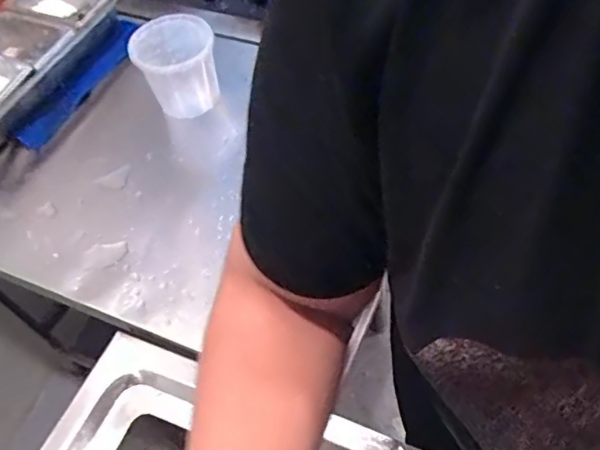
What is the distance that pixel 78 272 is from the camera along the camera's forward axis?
2.280ft

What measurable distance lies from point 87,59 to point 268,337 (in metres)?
0.73

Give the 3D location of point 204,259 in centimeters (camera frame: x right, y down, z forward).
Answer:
(-11.5, 4.2, 67.9)

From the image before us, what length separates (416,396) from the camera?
2.174 ft

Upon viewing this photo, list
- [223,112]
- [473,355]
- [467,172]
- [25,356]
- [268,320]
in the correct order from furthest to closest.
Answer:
[25,356]
[223,112]
[268,320]
[473,355]
[467,172]

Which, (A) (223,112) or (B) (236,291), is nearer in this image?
(B) (236,291)

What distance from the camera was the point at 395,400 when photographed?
25.91 inches

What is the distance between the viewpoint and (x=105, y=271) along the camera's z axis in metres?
0.70

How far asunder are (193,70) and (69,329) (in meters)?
0.78

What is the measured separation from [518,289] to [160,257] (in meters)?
0.56

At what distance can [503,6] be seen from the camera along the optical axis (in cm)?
18.0

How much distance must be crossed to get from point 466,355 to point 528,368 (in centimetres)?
2.9

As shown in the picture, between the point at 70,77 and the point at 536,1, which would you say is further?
the point at 70,77

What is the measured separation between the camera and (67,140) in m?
0.88

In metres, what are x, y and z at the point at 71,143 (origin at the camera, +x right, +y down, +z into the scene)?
(-0.349, -0.124, 0.878)

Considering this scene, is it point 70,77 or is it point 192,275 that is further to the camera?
point 70,77

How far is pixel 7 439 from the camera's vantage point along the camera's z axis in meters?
1.28

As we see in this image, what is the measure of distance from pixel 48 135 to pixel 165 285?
37.8cm

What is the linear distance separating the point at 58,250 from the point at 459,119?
636mm

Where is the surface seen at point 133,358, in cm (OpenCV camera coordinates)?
(-19.5, 15.6, 65.9)

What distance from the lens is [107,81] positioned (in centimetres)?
94.0

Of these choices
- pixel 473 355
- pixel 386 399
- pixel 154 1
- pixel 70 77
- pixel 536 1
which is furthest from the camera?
pixel 154 1

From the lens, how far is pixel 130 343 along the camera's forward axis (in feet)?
2.17
